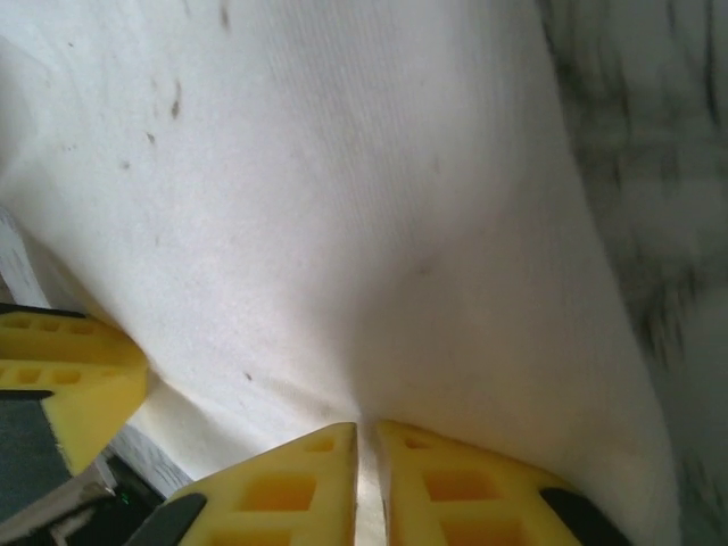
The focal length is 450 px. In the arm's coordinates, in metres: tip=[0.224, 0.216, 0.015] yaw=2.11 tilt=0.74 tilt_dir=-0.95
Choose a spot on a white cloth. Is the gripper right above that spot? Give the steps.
White cloth: at (320, 199)
Spot straight below the gripper: (387, 428)
Error right in the image ≈ -0.018 m
Error up in the image ≈ 0.048 m
Image right, in the arm's axes = (cos(yaw), sin(yaw)) = (cos(2.11), sin(2.11)) = (-0.513, 0.858)
Image up, in the arm's axes = (-sin(yaw), cos(yaw)) = (-0.858, -0.513)
Move = error right × image right + error up × image up = -0.018 × (-0.513, 0.858) + 0.048 × (-0.858, -0.513) = (-0.032, -0.040) m
Target = tip + move = (0.224, 0.216) + (-0.032, -0.040) = (0.192, 0.176) m
Length of the move = √((-0.032)² + (-0.040)²) = 0.051 m
Lined up (within 0.02 m)? 0.051 ≥ 0.02, so no
